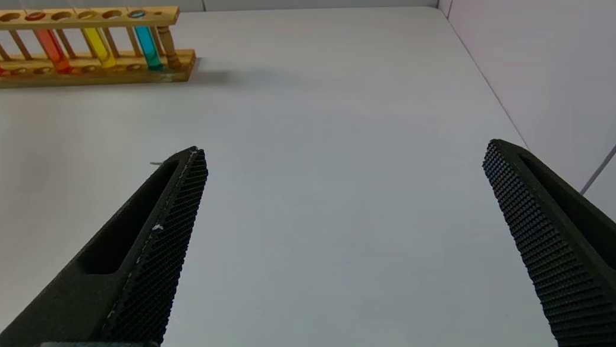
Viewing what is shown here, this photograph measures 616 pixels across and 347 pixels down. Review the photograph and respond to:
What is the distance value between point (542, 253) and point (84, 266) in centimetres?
10.5

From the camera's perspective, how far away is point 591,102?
0.34 metres

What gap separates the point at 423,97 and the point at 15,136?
18.88 inches

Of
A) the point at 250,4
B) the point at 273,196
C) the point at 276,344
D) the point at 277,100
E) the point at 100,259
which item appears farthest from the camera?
the point at 250,4

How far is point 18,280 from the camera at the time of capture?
26.8cm

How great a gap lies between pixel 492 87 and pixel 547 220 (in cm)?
49.0

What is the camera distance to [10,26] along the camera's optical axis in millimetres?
465

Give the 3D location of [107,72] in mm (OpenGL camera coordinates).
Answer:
(-268, 135, -521)

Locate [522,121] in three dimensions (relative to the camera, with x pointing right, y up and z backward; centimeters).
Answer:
(25.1, 6.0, -44.4)

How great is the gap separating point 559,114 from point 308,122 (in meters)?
0.27

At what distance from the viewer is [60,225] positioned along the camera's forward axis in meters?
0.32

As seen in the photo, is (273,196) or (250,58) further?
(250,58)

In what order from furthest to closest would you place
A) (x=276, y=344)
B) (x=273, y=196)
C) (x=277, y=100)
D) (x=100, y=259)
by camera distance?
(x=277, y=100)
(x=273, y=196)
(x=276, y=344)
(x=100, y=259)

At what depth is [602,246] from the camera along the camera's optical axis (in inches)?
3.47

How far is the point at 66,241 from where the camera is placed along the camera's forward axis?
30.4cm

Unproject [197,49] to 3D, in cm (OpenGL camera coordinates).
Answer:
(-17.5, 19.7, -61.5)

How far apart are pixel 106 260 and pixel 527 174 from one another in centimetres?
10.9

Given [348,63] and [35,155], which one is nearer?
[35,155]

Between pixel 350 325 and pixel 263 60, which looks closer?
pixel 350 325

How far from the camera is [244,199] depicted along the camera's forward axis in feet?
1.19

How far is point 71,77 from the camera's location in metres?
0.52

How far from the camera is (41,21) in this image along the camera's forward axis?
467mm

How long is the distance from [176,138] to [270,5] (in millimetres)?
407
